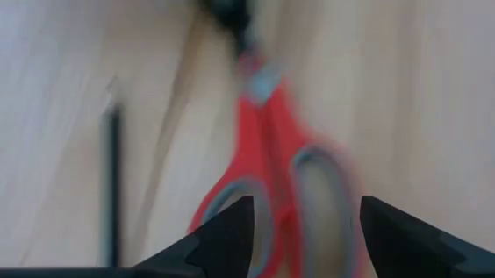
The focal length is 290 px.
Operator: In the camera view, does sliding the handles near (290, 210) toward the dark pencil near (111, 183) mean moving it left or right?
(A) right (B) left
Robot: (B) left
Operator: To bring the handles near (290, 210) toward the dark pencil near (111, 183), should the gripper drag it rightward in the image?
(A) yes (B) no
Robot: (B) no
